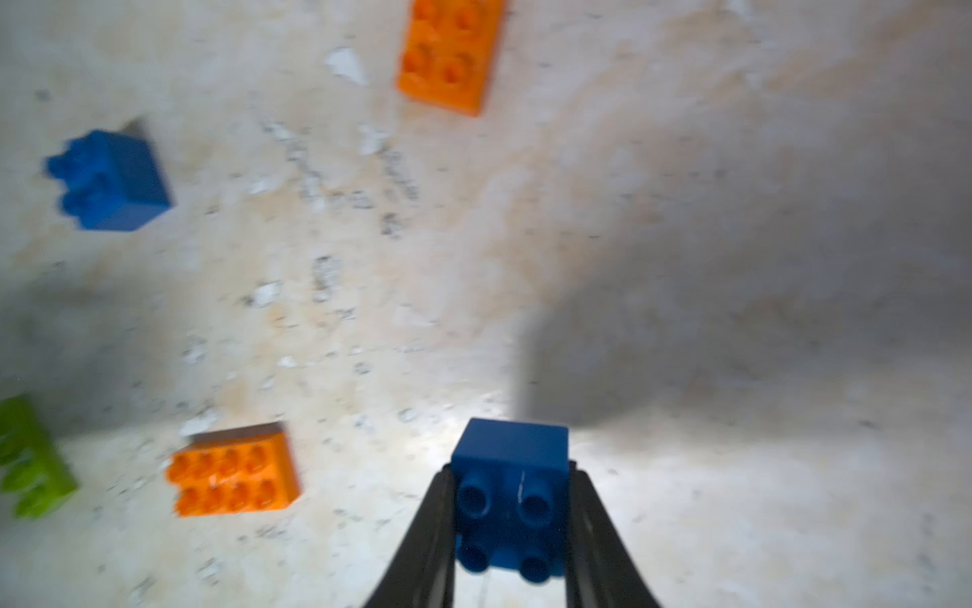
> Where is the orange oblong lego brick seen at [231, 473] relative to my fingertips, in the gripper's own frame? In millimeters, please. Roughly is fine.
left 128 mm, down 53 mm and forward 45 mm
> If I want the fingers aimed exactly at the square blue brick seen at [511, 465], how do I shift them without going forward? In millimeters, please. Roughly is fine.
right 2 mm and up 17 mm
